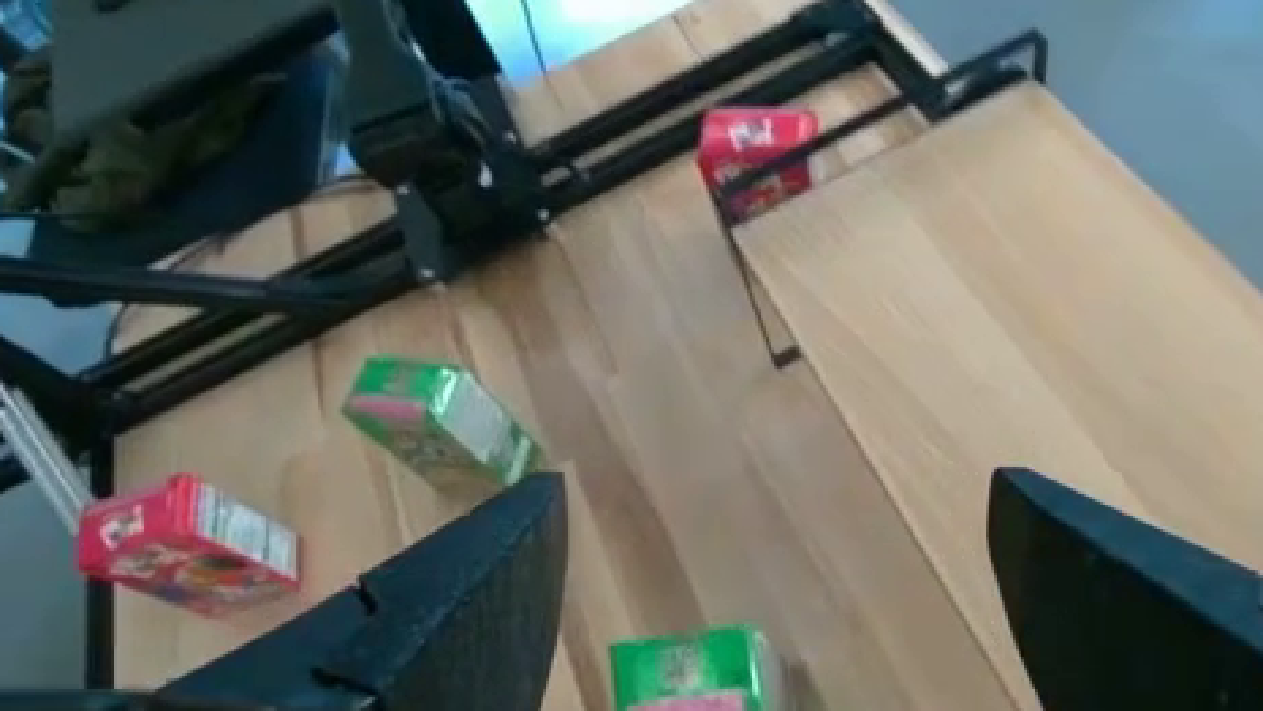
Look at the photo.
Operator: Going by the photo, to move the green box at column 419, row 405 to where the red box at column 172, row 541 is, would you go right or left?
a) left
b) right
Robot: a
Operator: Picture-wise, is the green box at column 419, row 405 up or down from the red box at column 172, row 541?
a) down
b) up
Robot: b
